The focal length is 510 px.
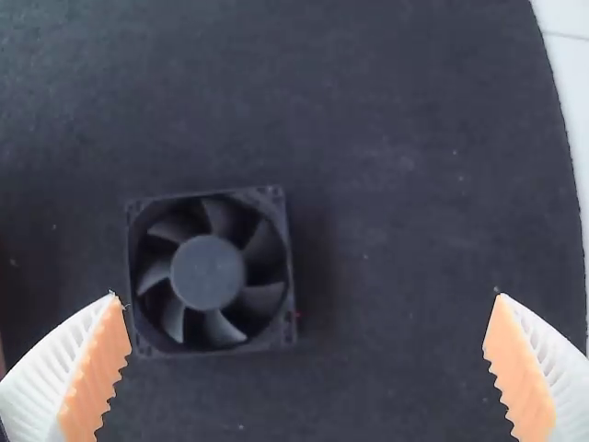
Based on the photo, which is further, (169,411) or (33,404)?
(169,411)

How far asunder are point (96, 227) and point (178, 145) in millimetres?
75

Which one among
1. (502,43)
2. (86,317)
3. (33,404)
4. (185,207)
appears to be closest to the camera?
(33,404)

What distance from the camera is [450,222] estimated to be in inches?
12.20

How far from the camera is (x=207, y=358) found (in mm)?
298

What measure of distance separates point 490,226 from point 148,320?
0.721 ft

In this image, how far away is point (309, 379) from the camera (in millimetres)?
298

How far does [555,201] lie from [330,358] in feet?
0.620

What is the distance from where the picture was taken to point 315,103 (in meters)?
0.315

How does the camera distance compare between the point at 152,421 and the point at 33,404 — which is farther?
the point at 152,421

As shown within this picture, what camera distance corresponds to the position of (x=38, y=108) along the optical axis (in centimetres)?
30.8

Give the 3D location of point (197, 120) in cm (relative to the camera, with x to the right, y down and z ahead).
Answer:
(-6.6, -7.1, 31.1)

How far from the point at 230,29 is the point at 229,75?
37 mm

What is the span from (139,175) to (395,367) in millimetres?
200

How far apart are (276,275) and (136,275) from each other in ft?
0.263

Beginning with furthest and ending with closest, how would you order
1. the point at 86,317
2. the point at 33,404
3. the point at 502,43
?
the point at 502,43
the point at 86,317
the point at 33,404

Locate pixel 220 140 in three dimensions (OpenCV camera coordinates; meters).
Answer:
(-0.051, -0.057, 0.310)

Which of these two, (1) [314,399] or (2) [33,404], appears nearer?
(2) [33,404]

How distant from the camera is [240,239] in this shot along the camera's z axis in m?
0.275

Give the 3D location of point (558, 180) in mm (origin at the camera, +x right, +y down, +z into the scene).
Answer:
(183, -37, 317)

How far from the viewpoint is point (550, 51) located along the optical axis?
329 millimetres

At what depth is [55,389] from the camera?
0.301 ft

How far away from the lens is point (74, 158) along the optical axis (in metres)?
0.305
